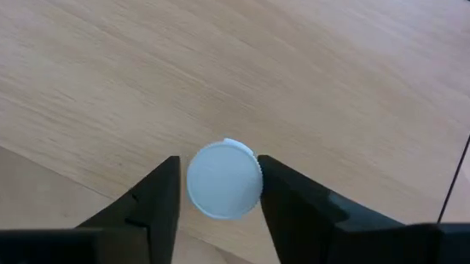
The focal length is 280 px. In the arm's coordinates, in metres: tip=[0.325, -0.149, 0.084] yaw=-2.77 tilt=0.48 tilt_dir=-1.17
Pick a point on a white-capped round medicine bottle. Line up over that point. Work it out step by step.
White-capped round medicine bottle: at (223, 180)
Going straight down, the gripper lands at: (225, 168)
Offset right in the picture ≈ -0.002 m
Offset up in the picture ≈ -0.003 m
Picture right, in the arm's axes = (cos(yaw), sin(yaw)) = (cos(-2.77), sin(-2.77)) = (-0.932, -0.363)
Picture up, in the arm's axes = (-sin(yaw), cos(yaw)) = (0.363, -0.932)
Move = offset right · picture right + offset up · picture up = -0.002 · (-0.932, -0.363) + (-0.003) · (0.363, -0.932) = (0.001, 0.004) m
New position = tip + move = (0.325, -0.149) + (0.001, 0.004) = (0.326, -0.145) m
Length of the move = √(0.001² + 0.004²) = 0.004 m
Lined up to begin with (within 0.02 m)? 0.004 < 0.02, so yes
